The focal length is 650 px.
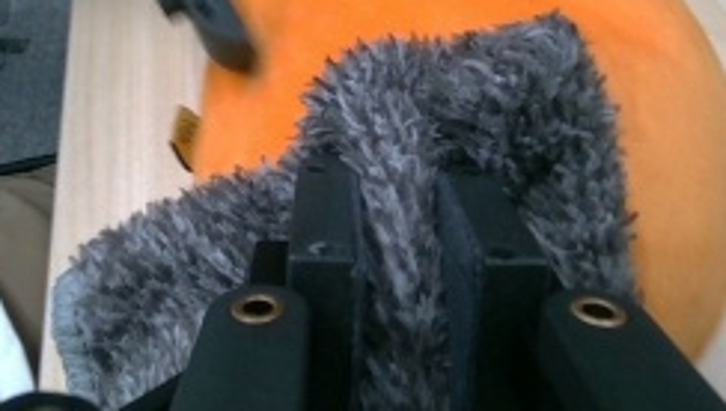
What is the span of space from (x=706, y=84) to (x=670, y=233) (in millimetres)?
31

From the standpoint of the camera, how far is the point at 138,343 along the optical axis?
0.312ft

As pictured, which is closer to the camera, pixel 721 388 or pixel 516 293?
pixel 516 293

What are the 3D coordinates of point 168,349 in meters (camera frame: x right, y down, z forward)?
(-0.028, 0.021, 0.094)

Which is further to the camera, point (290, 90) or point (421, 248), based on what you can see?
point (290, 90)

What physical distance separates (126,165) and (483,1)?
15.6 cm

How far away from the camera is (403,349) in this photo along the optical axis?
84 mm

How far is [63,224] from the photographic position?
220 millimetres

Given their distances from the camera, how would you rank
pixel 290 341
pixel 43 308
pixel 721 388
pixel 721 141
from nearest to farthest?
pixel 290 341
pixel 721 141
pixel 721 388
pixel 43 308

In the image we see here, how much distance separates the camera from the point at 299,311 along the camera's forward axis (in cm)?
6.9

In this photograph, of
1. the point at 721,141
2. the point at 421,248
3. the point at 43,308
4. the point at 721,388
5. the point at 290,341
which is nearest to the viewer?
the point at 290,341

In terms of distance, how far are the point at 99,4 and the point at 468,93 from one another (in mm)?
243

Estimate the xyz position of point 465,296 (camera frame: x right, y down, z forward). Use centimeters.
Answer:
(1.2, 1.1, 7.9)

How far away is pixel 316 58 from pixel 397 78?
3.8cm

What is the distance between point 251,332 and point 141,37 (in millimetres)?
234

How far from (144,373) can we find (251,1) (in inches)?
3.33

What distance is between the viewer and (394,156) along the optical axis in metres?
0.09

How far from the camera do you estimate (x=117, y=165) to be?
232mm

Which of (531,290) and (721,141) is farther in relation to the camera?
(721,141)

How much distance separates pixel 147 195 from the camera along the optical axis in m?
0.23

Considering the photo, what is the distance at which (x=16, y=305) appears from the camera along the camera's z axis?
0.29 m

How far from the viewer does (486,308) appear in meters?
0.07

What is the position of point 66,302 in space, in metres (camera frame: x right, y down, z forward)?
(-0.045, 0.015, 0.097)
